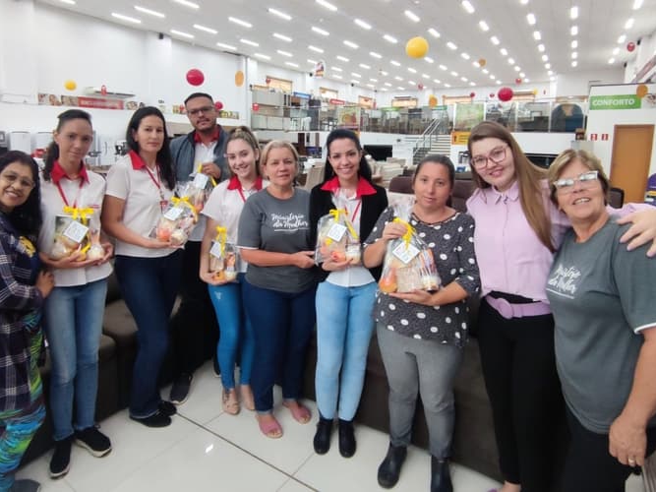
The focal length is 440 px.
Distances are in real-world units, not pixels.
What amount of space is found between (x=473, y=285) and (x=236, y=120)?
15456 mm

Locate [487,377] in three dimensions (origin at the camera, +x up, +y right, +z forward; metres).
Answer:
(-0.49, 0.60, 1.66)

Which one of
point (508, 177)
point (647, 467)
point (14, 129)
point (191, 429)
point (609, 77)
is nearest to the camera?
point (508, 177)

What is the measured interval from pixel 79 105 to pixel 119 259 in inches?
449

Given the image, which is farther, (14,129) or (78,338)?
(14,129)

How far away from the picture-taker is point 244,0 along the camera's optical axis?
32.7 ft

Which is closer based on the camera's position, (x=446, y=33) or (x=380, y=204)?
(x=380, y=204)

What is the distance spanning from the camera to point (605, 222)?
4.06 ft

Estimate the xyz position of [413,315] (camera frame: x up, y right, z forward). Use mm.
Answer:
(-267, 329, 1702)

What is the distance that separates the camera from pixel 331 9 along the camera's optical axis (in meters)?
10.7

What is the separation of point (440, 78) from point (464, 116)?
34.9ft

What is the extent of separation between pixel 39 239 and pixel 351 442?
5.48 ft

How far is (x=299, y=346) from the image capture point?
7.25ft

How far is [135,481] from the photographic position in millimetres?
1960

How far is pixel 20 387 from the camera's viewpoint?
1584 millimetres

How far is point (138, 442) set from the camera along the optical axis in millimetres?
2214

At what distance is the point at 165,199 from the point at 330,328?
1042mm

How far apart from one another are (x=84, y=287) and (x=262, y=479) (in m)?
1.17

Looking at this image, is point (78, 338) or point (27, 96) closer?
point (78, 338)

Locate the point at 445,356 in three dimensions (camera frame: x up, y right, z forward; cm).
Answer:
(-43, 45, 171)

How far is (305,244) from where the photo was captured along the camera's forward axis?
6.70 ft

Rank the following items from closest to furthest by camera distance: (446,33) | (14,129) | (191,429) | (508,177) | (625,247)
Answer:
1. (625,247)
2. (508,177)
3. (191,429)
4. (14,129)
5. (446,33)

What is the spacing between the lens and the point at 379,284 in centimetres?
176
